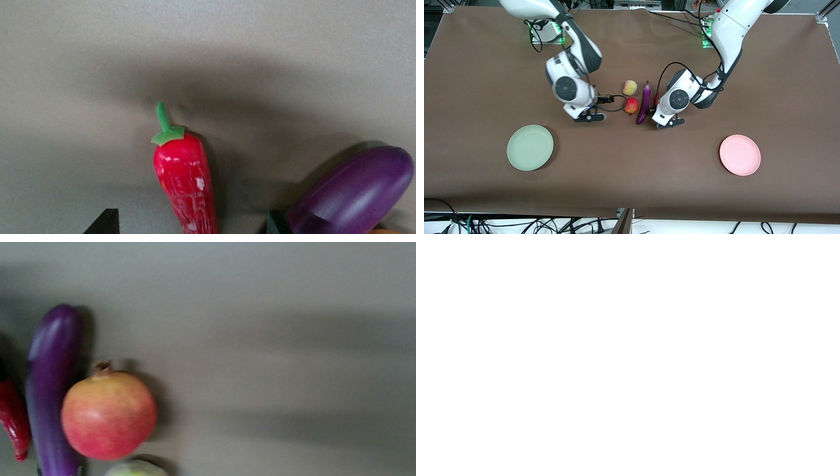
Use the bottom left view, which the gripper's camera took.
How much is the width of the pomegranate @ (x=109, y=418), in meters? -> 0.077 meters
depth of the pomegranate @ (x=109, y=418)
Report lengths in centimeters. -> 24.0 centimeters
